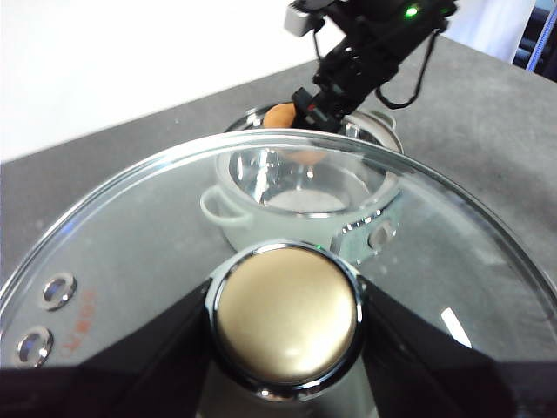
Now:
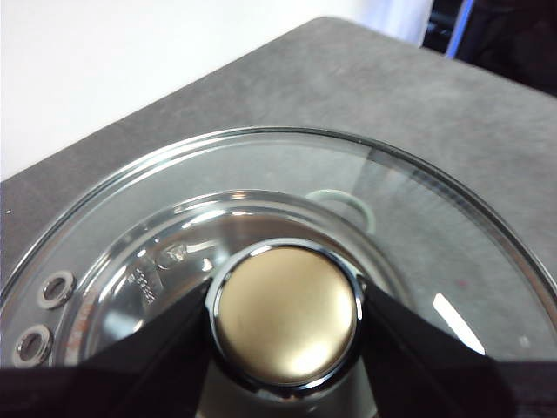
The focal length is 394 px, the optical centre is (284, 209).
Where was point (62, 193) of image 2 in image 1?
[206, 114]
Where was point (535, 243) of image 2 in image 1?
[532, 185]
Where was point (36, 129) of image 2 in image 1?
[197, 73]
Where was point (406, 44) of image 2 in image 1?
[478, 52]
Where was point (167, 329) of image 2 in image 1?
on the gripper
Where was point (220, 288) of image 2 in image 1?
moved
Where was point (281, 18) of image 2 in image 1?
hidden
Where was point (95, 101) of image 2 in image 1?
[234, 62]
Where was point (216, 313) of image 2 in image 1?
moved
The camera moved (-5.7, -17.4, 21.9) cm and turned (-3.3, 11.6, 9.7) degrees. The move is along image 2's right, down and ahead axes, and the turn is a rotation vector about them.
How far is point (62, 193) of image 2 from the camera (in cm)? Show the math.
Match in image 1: (206, 114)
Lens distortion: small
With the camera's turn undone = (206, 114) rotated by (3.3, -11.6, -9.7) degrees = (98, 105)
Shift in y = 105 - 193 = -88 px
Pixels from centre = 105 - 209 = -104 px
Depth = (focal length × move down - pixels from centre × move ahead) / shift = (394 × (-17.4) - (-104) × 21.9) / (-88) = (-6855.6 - (-2277.6)) / (-88) = -4578 / (-88) = 52.0 cm
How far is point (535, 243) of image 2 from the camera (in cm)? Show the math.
Match in image 1: (532, 185)
Lens distortion: small
With the camera's turn undone = (532, 185) rotated by (3.3, -11.6, -9.7) degrees = (425, 134)
Shift in x = 425 - 535 = -110 px
Pixels from centre = 425 - 284 = 141 px
Depth = (focal length × move right - pixels from centre × move ahead) / shift = (394 × (-5.7) - 141 × 21.9) / (-110) = (-2245.8 - 3087.9) / (-110) = -5333.7 / (-110) = 48.5 cm
